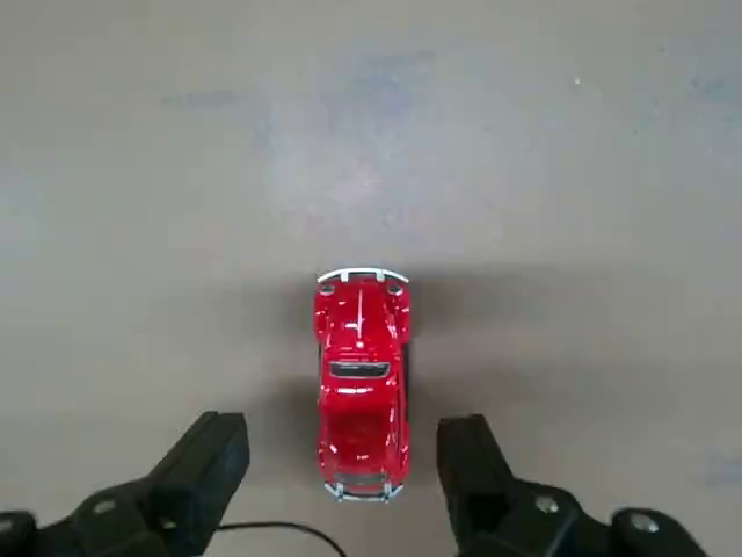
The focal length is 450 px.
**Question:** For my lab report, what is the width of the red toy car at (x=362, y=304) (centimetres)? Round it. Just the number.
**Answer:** 4

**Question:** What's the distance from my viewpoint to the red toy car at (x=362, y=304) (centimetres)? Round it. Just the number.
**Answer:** 20

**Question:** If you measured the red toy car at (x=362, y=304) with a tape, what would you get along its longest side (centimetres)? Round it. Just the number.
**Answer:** 11

